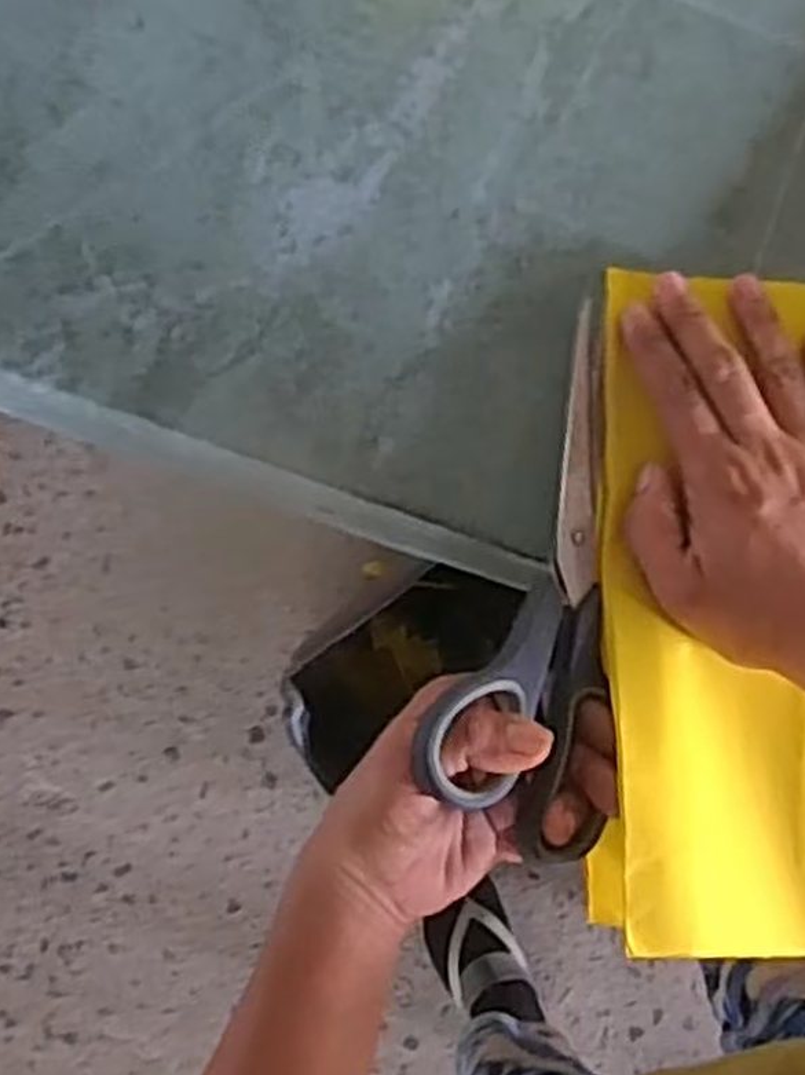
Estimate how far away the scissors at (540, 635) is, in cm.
39.5
